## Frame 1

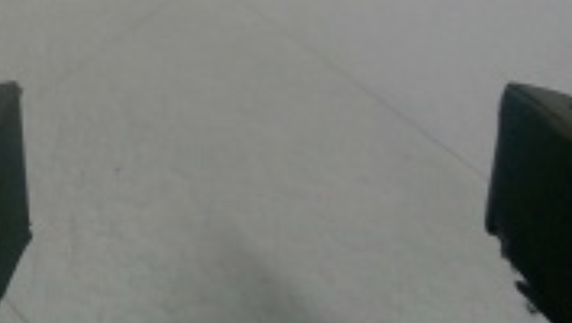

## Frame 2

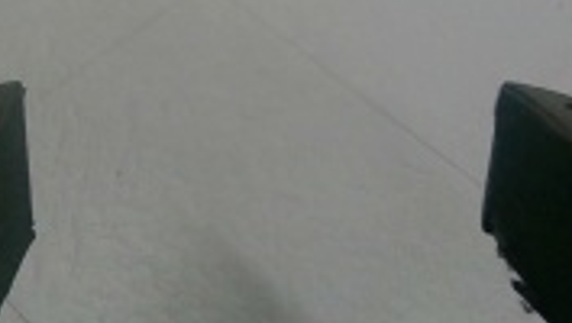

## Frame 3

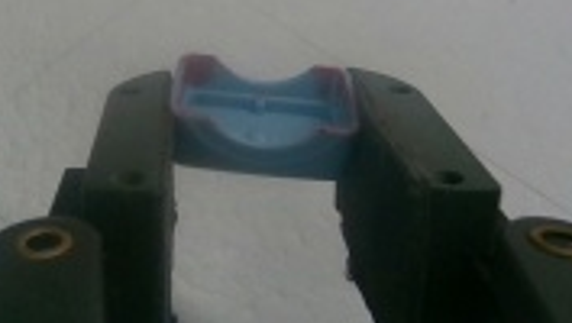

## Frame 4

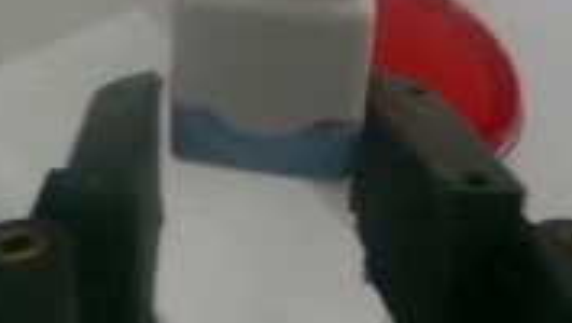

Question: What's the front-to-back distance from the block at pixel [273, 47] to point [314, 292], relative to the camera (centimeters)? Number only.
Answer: 7.6

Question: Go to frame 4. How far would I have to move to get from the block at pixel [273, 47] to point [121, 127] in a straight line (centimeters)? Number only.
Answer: 2.1

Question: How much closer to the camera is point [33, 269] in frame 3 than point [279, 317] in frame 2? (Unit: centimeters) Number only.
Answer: 7.7

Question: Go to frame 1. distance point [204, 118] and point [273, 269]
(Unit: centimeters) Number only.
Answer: 3.8

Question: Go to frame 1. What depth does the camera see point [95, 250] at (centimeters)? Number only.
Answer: 13.7

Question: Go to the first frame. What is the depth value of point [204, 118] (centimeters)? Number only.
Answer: 15.9

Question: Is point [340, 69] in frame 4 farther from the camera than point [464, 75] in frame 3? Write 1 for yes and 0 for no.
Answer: 0

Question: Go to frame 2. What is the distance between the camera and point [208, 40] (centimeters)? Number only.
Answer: 17.3

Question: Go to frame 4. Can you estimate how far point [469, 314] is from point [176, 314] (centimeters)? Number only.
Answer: 8.0

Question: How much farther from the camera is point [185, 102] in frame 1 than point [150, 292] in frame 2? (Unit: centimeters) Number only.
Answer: 2.3

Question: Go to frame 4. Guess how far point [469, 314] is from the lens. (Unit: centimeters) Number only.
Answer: 7.8

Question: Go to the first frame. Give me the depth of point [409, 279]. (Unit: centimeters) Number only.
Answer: 15.0

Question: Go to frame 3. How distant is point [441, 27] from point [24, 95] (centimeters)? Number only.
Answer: 12.5

